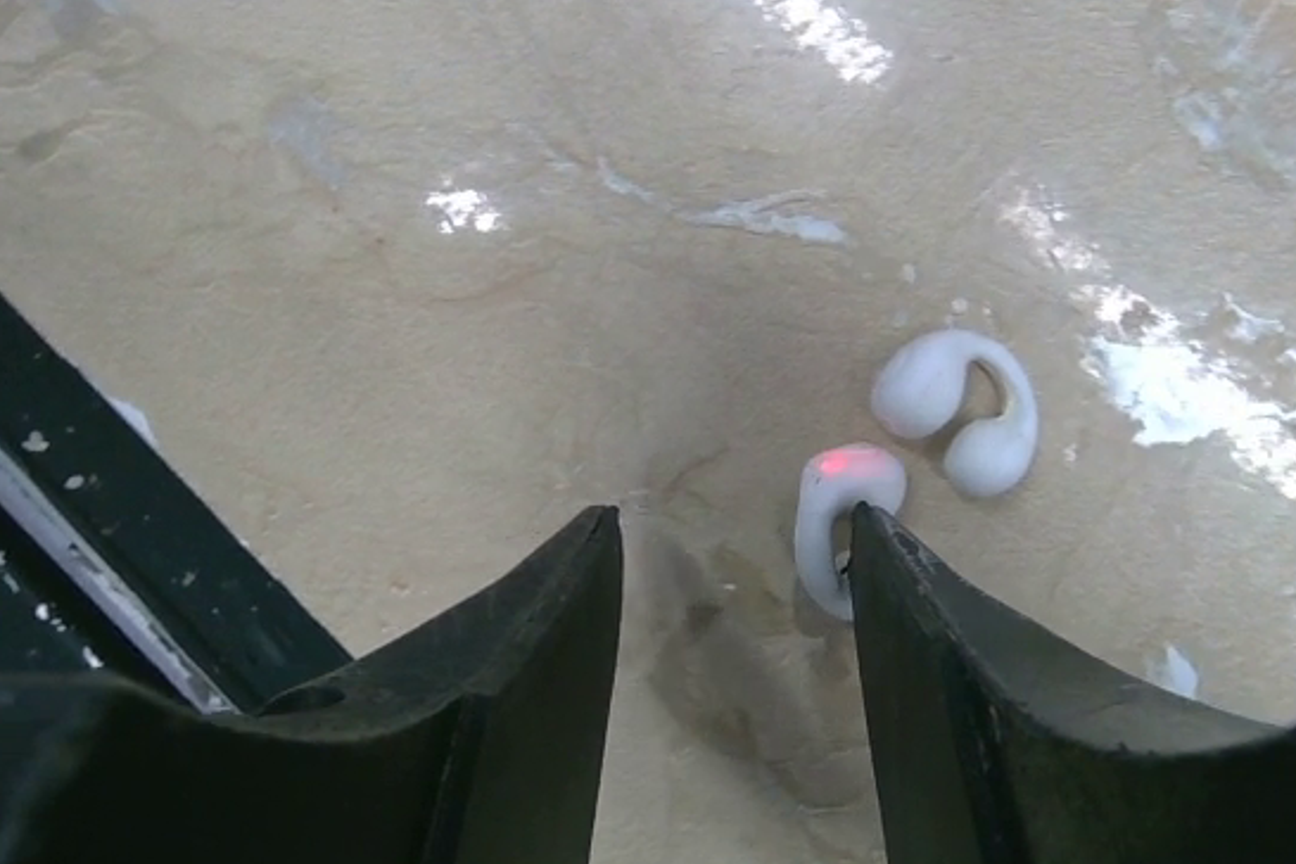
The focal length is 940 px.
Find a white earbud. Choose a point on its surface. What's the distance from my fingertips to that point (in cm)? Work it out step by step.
Where the fingertips would meet: at (734, 528), depth ~ 14.9 cm
White earbud: at (922, 388), depth ~ 14.4 cm
Ahead = object depth - fingertip depth = 14.4 - 14.9 = -0.5 cm
Right of the fingertips ~ 2.9 cm
Down from the fingertips ~ -2.2 cm
Straight-line distance = sqrt(ahead**2 + right**2 + down**2) = sqrt((-0.5)**2 + 2.9**2 + (-2.2)**2) = 3.7 cm
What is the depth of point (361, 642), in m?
0.182
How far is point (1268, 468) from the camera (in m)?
0.149
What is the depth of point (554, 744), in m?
0.095
